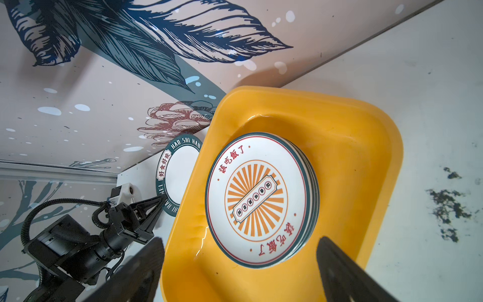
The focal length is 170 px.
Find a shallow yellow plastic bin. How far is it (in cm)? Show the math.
Position in the image: (346, 135)
Opposite edges: (191, 176), (375, 240)
Size in the image = sqrt((375 - 191)^2 + (240 - 176)^2) = 195 px
Physical size ≈ 25.4 cm
Depth = focal length * physical size / size in the image = 170 * 25.4 / 195 = 22.1 cm
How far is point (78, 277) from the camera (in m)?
0.32
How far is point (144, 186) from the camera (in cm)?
52.7
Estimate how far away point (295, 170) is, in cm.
21.7
